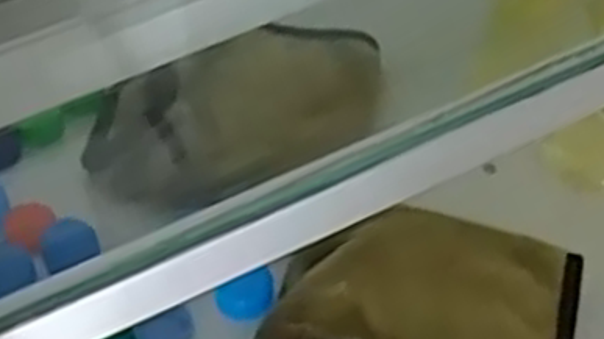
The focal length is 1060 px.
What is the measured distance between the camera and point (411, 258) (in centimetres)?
56.5

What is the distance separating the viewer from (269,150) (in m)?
0.62

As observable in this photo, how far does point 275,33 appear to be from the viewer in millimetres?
662

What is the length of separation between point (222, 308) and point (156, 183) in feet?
0.30

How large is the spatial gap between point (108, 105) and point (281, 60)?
110mm

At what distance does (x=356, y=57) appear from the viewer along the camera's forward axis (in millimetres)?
660

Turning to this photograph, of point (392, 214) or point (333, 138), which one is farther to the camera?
point (333, 138)

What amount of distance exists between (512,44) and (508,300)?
0.16 m

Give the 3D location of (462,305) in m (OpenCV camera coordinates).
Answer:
(0.083, 0.071, 0.552)

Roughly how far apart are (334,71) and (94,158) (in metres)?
0.15

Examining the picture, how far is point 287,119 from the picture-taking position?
2.067ft

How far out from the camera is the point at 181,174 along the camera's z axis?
1.997ft

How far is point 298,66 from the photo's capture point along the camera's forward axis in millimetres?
651

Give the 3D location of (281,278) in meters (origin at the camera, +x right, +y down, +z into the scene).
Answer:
(-0.011, 0.059, 0.566)

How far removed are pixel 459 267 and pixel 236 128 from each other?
0.15 m

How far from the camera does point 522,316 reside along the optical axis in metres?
0.55

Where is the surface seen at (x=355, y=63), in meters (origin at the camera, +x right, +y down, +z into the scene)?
(0.032, -0.064, 0.655)

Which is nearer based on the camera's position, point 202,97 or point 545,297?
point 545,297

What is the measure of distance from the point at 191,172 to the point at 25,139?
0.10 m

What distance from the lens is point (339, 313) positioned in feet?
1.75
